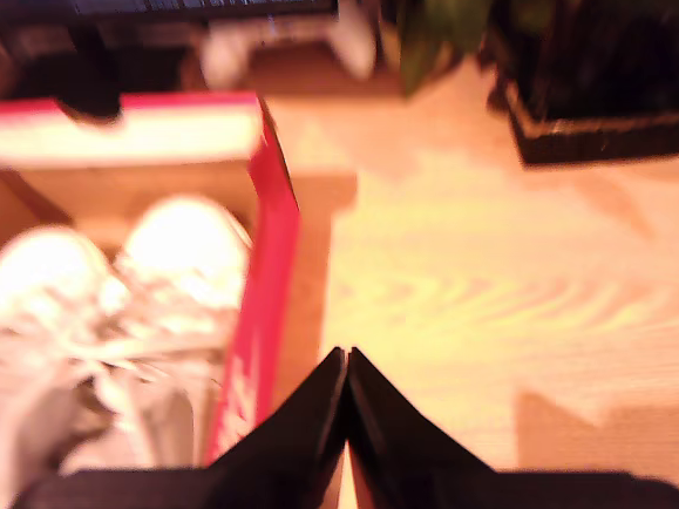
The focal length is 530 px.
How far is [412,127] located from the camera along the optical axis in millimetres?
427

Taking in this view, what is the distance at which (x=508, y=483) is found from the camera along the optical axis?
5.6 centimetres

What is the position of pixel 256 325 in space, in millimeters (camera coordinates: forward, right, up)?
(273, -43, -36)

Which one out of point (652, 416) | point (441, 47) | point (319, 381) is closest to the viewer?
point (319, 381)

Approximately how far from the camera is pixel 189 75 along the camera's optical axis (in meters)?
0.501

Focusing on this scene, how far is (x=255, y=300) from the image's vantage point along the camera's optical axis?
0.274 m

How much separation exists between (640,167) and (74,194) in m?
0.399

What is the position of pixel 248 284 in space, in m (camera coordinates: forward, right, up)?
(0.270, -0.046, -0.015)

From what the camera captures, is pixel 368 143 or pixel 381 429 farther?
pixel 368 143

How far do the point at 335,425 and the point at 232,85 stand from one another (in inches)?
17.16

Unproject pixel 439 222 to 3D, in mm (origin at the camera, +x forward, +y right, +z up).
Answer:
(370, 69, 22)

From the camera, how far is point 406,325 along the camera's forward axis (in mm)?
329

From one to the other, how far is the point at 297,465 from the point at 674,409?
275mm

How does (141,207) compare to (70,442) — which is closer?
(70,442)

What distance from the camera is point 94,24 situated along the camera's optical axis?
368mm

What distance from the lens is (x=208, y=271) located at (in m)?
0.313

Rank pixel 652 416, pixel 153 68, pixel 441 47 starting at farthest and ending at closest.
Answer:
1. pixel 153 68
2. pixel 441 47
3. pixel 652 416

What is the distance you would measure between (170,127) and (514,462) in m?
0.262

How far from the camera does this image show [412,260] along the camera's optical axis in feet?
1.163

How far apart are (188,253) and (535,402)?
0.215 meters

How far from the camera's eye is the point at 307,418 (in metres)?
0.095

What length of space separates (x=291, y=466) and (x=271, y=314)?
22.6 cm

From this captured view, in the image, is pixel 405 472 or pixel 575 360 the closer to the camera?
pixel 405 472
